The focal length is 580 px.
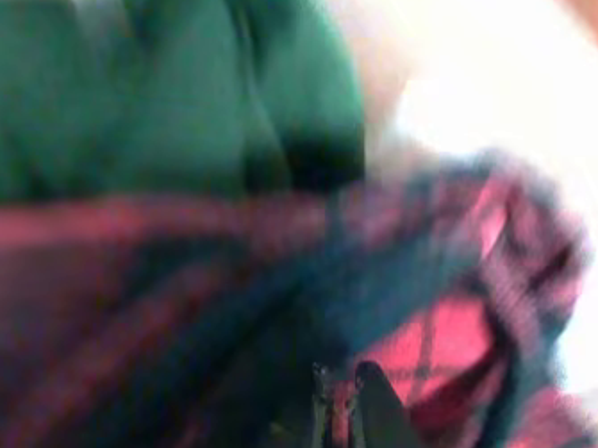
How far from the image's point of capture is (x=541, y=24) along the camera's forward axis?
0.29 metres

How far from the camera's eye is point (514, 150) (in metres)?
0.27

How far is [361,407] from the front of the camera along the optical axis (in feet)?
0.25

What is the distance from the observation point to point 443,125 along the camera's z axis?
0.869ft

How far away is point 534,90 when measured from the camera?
27.8 cm

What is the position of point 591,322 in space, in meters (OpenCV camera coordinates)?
(0.126, 0.042, 0.245)

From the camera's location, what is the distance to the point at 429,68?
0.897 ft

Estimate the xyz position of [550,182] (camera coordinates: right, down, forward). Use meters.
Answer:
(0.117, -0.019, 0.263)

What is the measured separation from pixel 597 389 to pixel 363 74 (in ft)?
0.56

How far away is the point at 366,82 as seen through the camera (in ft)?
0.87

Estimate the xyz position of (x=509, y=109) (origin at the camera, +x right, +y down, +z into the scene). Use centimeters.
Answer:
(10.2, -5.5, 27.2)

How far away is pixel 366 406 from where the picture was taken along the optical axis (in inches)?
3.04

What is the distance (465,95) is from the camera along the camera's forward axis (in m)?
0.27
